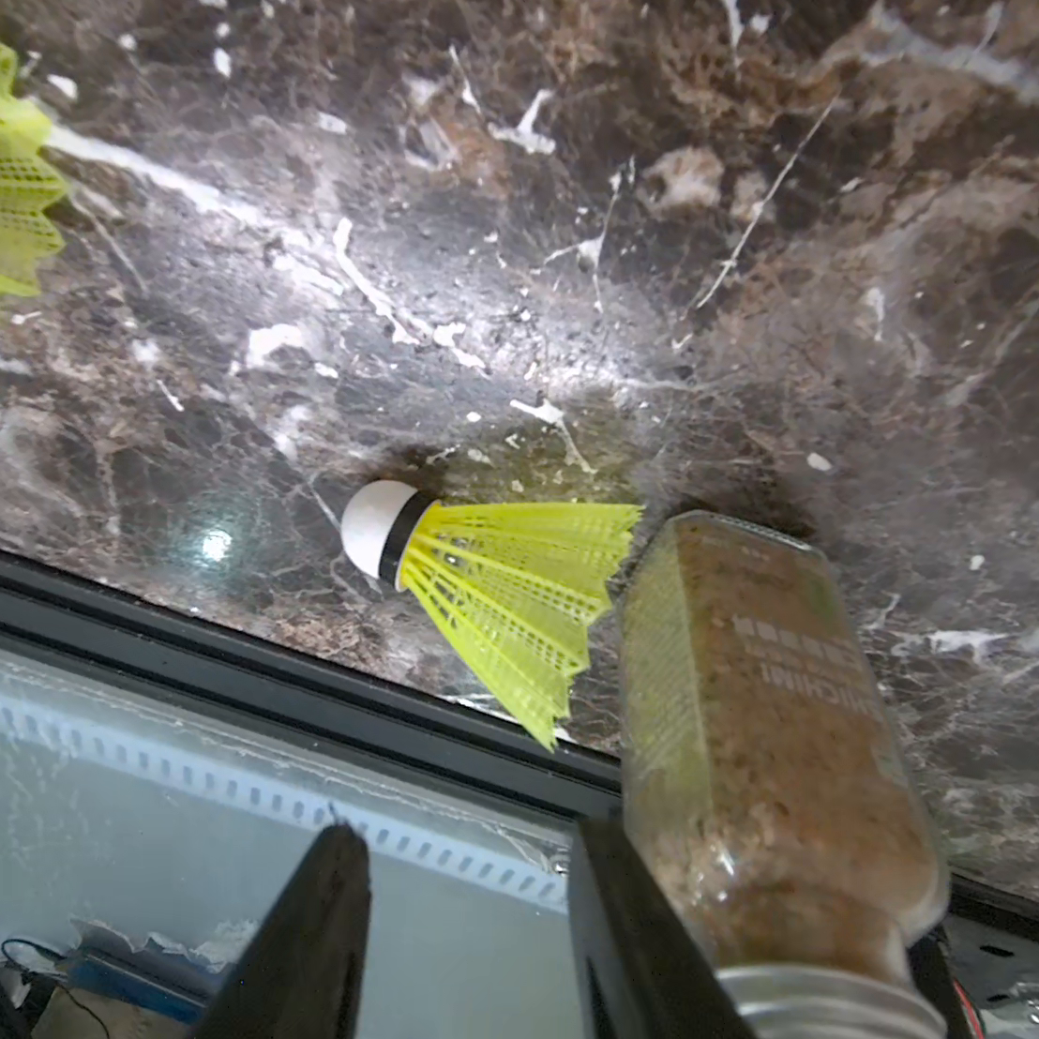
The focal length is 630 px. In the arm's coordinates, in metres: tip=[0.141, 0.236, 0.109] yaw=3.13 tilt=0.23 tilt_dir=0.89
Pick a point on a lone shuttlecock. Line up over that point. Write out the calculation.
Lone shuttlecock: at (488, 589)
Where the gripper would land: (527, 455)
Error right in the picture ≈ -0.006 m
Error up in the picture ≈ -0.015 m
Picture right, in the arm's axes = (cos(yaw), sin(yaw)) = (cos(3.13), sin(3.13)) = (-1.000, 0.012)
Picture up, in the arm's axes = (-sin(yaw), cos(yaw)) = (-0.012, -1.000)
Move = error right * picture right + error up * picture up = -0.006 * (-1.000, 0.012) + (-0.015) * (-0.012, -1.000) = (0.006, 0.015) m
Target = tip + move = (0.141, 0.236) + (0.006, 0.015) = (0.147, 0.251) m
Length of the move = sqrt(0.006^2 + 0.015^2) = 0.016 m
Lined up to begin with (within 0.02 m)? 0.016 < 0.02, so yes
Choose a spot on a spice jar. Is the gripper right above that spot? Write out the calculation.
Spice jar: at (762, 745)
Where the gripper would land: (527, 455)
Error right in the picture ≈ 0.053 m
Error up in the picture ≈ -0.015 m
Picture right, in the arm's axes = (cos(yaw), sin(yaw)) = (cos(3.13), sin(3.13)) = (-1.000, 0.012)
Picture up, in the arm's axes = (-sin(yaw), cos(yaw)) = (-0.012, -1.000)
Move = error right * picture right + error up * picture up = 0.053 * (-1.000, 0.012) + (-0.015) * (-0.012, -1.000) = (-0.053, 0.016) m
Target = tip + move = (0.141, 0.236) + (-0.053, 0.016) = (0.088, 0.252) m
Length of the move = sqrt((-0.053)^2 + 0.016^2) = 0.055 m
Lined up (within 0.02 m)? 0.055 >= 0.02, so no
